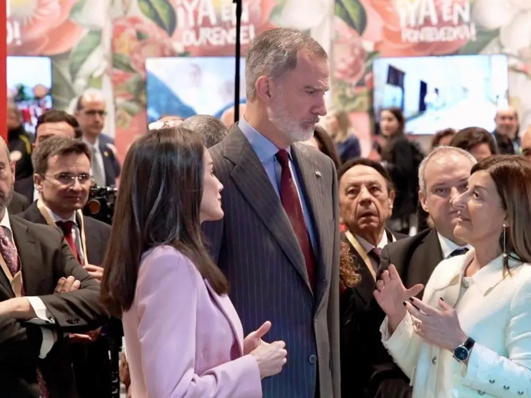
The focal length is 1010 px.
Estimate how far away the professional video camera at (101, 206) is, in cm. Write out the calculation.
Opposite edges: (106, 186), (99, 220)
Real size ≈ 17.9 cm
Size in the image = √((106 - 99)² + (220 - 186)²) = 35 px
Distance = focal length · real size / size in the image = 1010 · 17.9 / 35 = 516.5 cm
